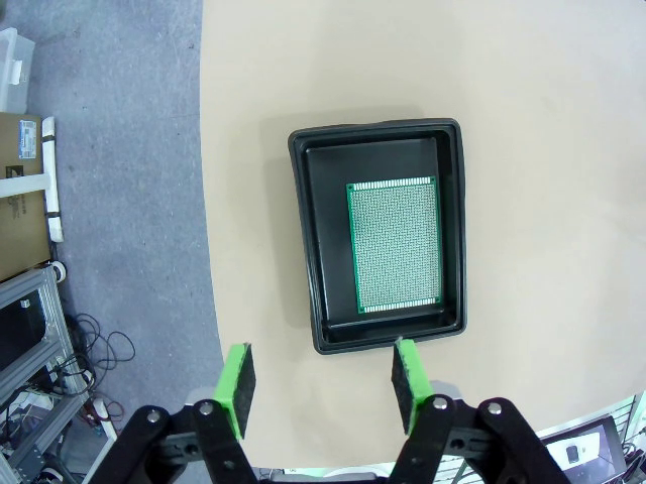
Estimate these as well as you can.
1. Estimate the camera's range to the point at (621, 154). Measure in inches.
12.1
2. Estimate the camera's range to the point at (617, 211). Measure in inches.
12.7
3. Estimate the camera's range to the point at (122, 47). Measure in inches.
40.0
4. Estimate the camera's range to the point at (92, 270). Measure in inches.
47.7
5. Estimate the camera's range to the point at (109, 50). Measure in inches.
40.0
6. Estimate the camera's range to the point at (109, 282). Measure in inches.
48.3
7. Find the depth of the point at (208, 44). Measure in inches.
10.8
